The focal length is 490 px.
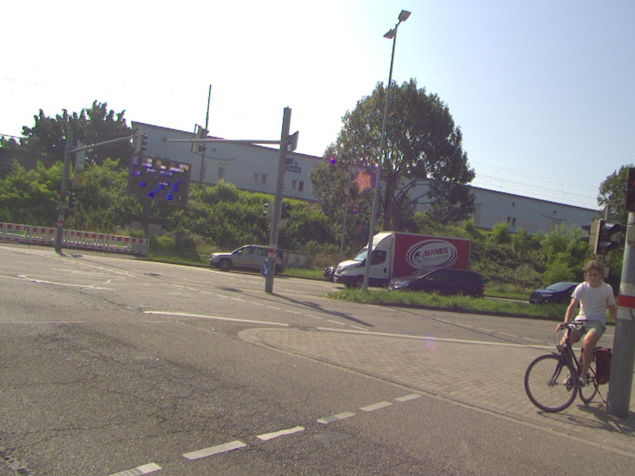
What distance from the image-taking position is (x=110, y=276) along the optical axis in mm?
16737

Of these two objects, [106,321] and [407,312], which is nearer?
[106,321]

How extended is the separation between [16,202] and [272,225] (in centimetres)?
1636

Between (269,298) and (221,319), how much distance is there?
522 cm

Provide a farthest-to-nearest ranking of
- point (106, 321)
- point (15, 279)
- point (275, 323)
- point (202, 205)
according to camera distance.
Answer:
point (202, 205) → point (15, 279) → point (275, 323) → point (106, 321)

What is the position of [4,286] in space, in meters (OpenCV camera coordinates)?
(-6.78, 1.06, 11.54)

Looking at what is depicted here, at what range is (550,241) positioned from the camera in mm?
46219

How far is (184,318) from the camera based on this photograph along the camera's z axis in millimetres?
9918

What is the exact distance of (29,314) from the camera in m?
8.49

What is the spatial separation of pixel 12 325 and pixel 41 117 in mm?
58366

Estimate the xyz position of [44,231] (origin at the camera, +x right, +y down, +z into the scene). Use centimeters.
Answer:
(-1580, -31, 3078)

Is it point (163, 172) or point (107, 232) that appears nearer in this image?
point (107, 232)

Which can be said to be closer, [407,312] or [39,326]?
[39,326]

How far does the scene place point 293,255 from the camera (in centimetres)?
3521

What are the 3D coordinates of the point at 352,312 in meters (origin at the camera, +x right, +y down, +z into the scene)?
(1.08, 2.15, 14.62)

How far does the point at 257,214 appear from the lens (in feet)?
130

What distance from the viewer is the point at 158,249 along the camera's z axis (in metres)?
32.6

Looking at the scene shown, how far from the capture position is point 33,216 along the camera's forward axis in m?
33.8

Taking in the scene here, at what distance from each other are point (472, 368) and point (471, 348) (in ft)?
7.92

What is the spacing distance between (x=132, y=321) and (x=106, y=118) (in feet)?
181

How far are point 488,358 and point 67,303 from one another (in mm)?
8334

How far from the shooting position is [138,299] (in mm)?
11867

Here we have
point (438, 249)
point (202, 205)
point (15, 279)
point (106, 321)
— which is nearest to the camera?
point (106, 321)
